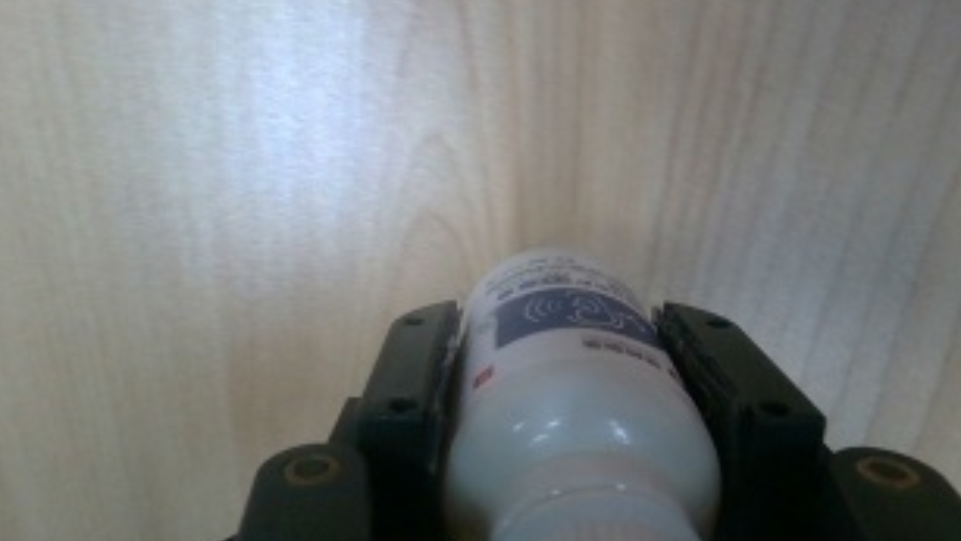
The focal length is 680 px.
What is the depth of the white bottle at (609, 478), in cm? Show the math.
True size ≈ 3.1 cm
Edge pixels: (446, 478), (718, 478)
Size in the image = 718 - 446 = 272 px
Depth = focal length × true size / size in the image = 680 × 3.1 / 272 = 7.8 cm
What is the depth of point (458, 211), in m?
0.14
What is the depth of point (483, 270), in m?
0.14
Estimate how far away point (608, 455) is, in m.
0.07
